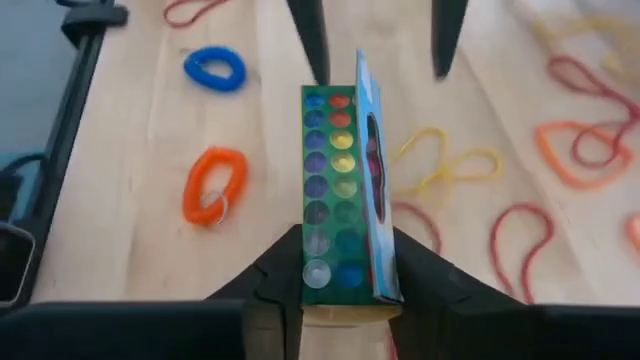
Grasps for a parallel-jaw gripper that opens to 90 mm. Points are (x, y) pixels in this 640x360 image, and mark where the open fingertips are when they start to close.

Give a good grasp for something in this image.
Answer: [[200, 97], [232, 47]]

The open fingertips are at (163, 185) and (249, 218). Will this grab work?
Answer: Yes

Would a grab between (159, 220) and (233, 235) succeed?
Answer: No

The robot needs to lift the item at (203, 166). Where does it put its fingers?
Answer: [[181, 244], [242, 137]]

